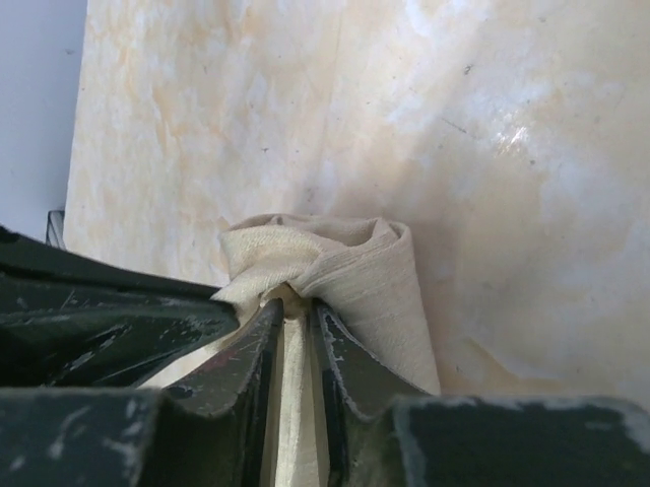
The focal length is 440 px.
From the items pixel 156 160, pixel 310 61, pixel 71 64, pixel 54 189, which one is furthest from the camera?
pixel 54 189

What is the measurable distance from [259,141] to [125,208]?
0.195 metres

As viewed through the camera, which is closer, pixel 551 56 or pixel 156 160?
pixel 551 56

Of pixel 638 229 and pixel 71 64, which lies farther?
pixel 71 64

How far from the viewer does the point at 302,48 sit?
0.180 metres

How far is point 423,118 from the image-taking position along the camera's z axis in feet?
0.457

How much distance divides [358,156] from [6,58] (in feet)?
1.489

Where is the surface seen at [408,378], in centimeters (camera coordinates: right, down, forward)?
(2.5, 4.1, 13.2)

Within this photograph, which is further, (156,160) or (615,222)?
(156,160)

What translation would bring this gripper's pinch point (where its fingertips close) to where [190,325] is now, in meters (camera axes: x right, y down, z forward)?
(-0.037, 0.007, 0.002)

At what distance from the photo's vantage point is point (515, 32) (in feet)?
0.384

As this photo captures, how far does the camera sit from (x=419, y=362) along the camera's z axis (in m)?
0.133

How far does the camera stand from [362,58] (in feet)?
0.513

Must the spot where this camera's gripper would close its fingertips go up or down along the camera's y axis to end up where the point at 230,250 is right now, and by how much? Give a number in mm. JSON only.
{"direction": "up", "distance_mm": 19}

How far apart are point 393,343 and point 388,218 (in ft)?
0.141

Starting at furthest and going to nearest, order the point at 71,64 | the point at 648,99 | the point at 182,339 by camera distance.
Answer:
1. the point at 71,64
2. the point at 182,339
3. the point at 648,99

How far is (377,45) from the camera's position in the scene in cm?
15.1

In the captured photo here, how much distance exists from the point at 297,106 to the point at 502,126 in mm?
91

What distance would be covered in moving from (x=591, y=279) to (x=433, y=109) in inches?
2.60

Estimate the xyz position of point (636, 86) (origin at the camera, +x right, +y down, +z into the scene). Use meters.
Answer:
(0.069, -0.035, 0.099)

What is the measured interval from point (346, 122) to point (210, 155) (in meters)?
0.105

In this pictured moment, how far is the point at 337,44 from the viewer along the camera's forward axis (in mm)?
165

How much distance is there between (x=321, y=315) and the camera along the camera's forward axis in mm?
124

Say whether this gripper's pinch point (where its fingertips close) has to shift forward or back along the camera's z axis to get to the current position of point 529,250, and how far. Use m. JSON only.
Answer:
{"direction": "back", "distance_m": 0.031}

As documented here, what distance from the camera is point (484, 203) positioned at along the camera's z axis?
0.126m

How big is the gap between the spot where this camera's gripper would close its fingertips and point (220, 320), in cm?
2.8

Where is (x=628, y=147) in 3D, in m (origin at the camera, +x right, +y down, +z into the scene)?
(0.068, -0.022, 0.100)
